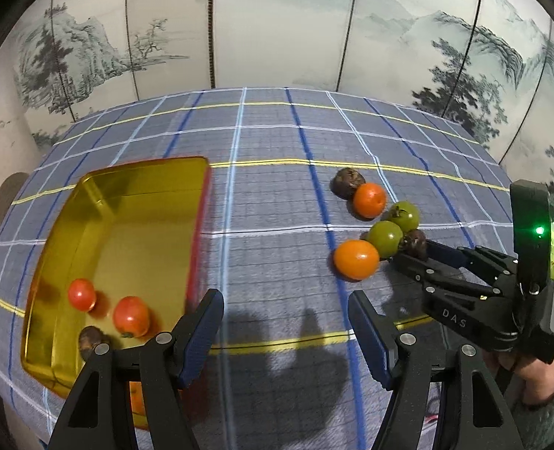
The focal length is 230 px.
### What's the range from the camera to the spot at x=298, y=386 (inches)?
5.3 inches.

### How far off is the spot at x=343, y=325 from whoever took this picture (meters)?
0.165 meters.

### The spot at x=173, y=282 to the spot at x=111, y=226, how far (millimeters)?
116 millimeters.

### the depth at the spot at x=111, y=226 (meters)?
0.211 meters.

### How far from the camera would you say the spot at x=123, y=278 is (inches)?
7.0 inches.

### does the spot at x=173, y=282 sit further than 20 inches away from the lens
No.

